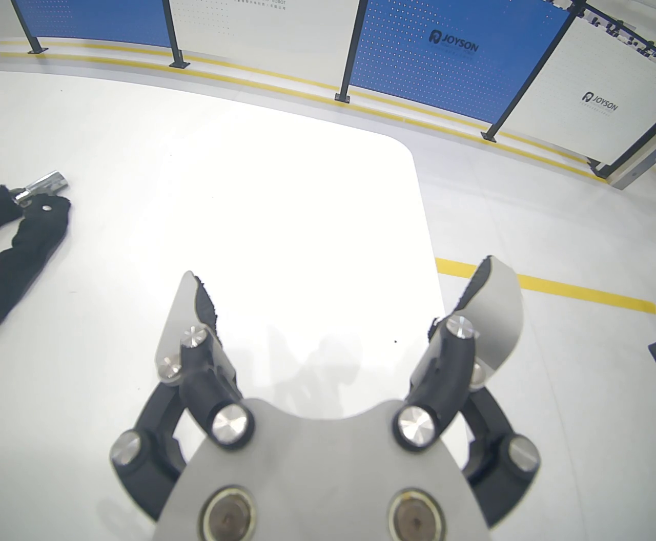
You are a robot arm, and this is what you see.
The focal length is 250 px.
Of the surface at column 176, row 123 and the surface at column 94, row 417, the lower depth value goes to the surface at column 94, row 417.
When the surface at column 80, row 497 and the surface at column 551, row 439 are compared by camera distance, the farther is the surface at column 551, row 439.
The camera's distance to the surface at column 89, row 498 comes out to 0.13 m.
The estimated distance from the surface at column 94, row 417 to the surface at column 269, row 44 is 2.45 m.
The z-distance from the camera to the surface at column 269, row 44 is 1.81 m.
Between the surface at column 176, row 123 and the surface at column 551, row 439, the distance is 1.47 m.
